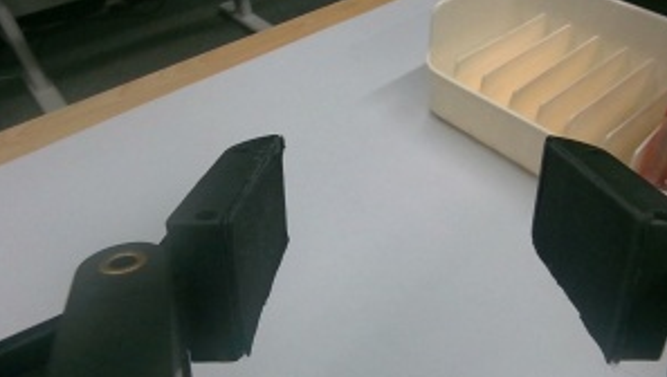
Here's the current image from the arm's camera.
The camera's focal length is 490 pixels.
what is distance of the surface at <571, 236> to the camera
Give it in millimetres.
90 mm
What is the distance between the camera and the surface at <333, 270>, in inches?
12.5 in
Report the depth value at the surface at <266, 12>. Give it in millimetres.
2035 mm
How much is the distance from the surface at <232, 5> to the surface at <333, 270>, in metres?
1.914 m
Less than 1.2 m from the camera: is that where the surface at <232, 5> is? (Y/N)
N
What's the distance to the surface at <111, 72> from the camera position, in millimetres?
1750 mm
